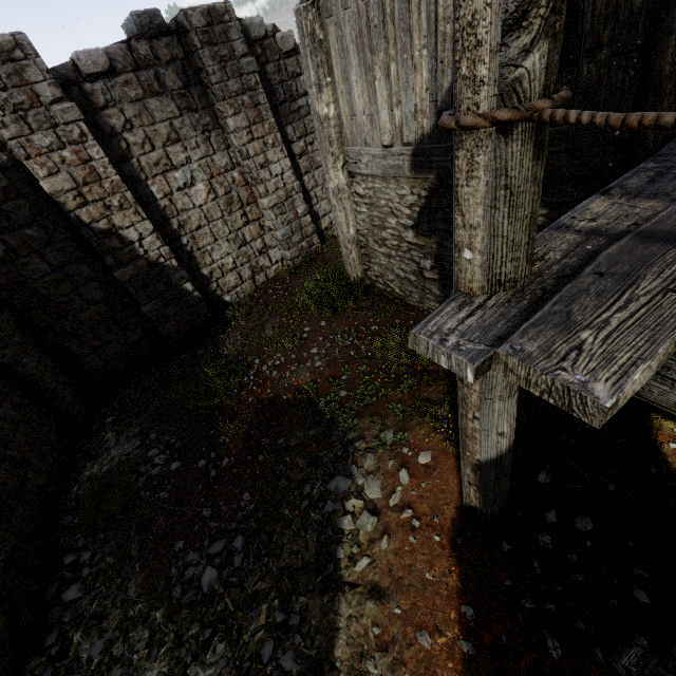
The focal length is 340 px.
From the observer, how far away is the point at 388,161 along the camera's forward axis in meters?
5.25

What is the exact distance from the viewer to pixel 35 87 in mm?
6016

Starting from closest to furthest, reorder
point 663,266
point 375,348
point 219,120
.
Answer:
1. point 663,266
2. point 375,348
3. point 219,120

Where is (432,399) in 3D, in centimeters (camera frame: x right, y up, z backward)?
(135, -88, -483)

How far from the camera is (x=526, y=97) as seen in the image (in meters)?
1.32

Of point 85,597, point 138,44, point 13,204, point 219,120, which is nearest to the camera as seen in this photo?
point 85,597

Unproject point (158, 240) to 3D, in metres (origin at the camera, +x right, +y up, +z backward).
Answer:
(-4.23, 2.31, -7.98)

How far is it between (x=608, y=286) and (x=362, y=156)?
5182mm

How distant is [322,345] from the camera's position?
268 inches

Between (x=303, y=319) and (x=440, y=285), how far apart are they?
3362 millimetres

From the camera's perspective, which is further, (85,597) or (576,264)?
(85,597)

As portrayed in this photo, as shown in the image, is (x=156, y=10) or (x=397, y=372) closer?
(x=397, y=372)

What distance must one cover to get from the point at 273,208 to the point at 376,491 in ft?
27.2

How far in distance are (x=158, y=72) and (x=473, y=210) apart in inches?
358

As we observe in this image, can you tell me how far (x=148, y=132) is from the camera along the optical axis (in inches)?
300

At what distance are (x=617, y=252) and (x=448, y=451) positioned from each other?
3.08 m

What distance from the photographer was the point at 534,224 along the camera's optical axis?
1.68 meters

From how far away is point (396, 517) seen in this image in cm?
375

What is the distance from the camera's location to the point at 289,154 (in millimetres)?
10086

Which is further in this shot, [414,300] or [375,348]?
[414,300]

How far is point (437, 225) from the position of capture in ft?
16.6

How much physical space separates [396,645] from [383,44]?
257 inches

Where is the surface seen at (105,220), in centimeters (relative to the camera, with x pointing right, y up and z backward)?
(-496, 251, -720)
